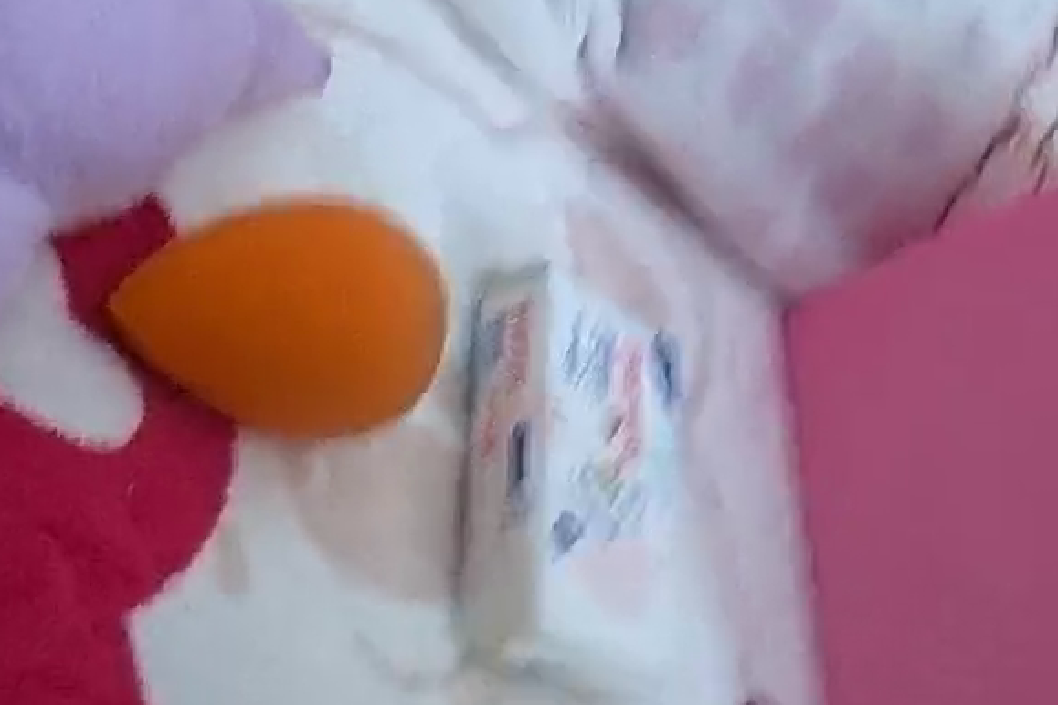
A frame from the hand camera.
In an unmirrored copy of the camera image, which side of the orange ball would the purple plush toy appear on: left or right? left
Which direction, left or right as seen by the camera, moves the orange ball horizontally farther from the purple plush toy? right
